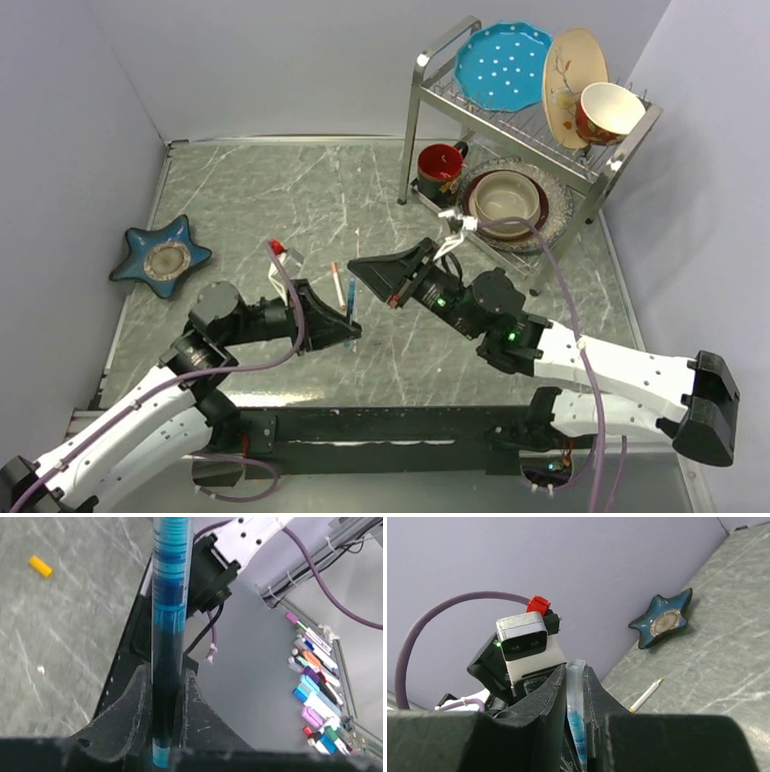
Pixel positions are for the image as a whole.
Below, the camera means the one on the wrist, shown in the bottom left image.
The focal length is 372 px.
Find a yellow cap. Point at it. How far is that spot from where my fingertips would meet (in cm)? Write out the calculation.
Where the fingertips would meet: at (170, 677), depth: about 14.9 cm
Yellow cap: at (41, 567), depth: about 47.5 cm
Ahead = object depth - fingertip depth = 47.5 - 14.9 = 32.6 cm
Right of the fingertips: about -18.1 cm
Down from the fingertips: about -10.2 cm
Distance = sqrt(ahead^2 + right^2 + down^2) = sqrt(32.6^2 + (-18.1)^2 + (-10.2)^2) = 38.7 cm
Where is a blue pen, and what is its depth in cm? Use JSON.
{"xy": [170, 564], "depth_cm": 9.4}
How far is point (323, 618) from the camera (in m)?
1.012
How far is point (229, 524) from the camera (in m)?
0.467
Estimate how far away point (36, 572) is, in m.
0.475
